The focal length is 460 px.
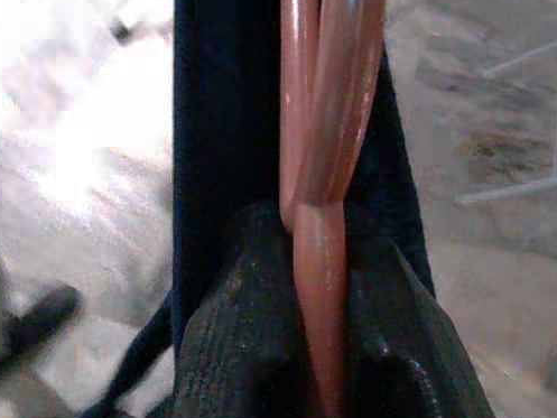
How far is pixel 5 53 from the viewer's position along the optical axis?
958 millimetres

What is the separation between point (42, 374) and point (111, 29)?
2.428ft

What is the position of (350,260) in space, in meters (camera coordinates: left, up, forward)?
(-0.010, -0.007, 0.066)

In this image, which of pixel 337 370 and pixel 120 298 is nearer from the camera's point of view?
pixel 337 370

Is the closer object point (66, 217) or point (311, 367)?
point (311, 367)

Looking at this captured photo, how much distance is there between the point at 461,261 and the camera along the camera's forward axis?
89.2 centimetres

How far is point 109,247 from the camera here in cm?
79.9

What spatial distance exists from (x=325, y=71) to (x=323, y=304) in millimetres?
31

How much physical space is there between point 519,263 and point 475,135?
0.997ft

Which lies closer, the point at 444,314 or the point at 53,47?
the point at 444,314

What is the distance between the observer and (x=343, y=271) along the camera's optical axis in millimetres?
64

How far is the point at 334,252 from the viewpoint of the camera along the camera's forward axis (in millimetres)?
64

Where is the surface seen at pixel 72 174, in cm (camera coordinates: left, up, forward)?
(38.7, 6.5, 85.3)

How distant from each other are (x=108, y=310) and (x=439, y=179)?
0.694 meters

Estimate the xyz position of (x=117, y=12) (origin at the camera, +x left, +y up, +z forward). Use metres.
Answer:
(0.374, 0.454, 1.055)

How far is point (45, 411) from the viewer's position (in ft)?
2.233

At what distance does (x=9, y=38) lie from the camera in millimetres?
976

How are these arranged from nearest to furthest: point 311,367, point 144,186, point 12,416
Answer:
point 311,367 < point 12,416 < point 144,186

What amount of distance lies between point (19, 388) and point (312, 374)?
31.00 inches

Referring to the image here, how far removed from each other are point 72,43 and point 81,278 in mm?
545

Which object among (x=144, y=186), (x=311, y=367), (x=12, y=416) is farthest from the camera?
(x=144, y=186)

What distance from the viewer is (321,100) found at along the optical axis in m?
0.060

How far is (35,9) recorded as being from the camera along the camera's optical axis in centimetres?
102.4
